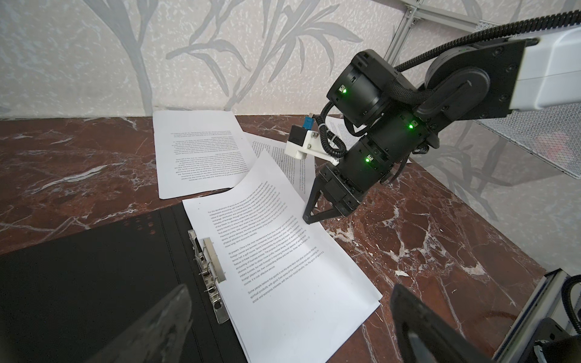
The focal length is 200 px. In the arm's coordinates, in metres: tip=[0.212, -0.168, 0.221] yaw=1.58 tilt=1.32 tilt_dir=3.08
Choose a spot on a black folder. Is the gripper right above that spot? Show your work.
Black folder: at (81, 284)
Going straight down, the gripper lands: below the image
Error right in the image ≈ -0.208 m
Error up in the image ≈ 0.077 m
Image right, in the arm's axes = (cos(yaw), sin(yaw)) = (cos(1.58), sin(1.58)) = (-0.009, 1.000)
Image up, in the arm's axes = (-sin(yaw), cos(yaw)) = (-1.000, -0.009)
Move = error right * image right + error up * image up = -0.208 * (-0.009, 1.000) + 0.077 * (-1.000, -0.009) = (-0.075, -0.209) m
Target = tip + move = (0.212, -0.168) + (-0.075, -0.209) = (0.137, -0.377) m
Length of the move = sqrt((-0.075)^2 + (-0.209)^2) = 0.222 m
Lined up (within 0.02 m)? 0.222 >= 0.02, so no
